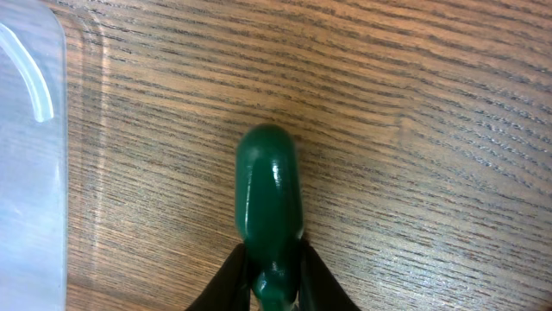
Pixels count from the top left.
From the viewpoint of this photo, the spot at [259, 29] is 0.08 m away.
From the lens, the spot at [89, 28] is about 0.08 m away.
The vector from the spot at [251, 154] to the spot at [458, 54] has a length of 0.06 m.
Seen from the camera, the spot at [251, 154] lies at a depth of 0.08 m.
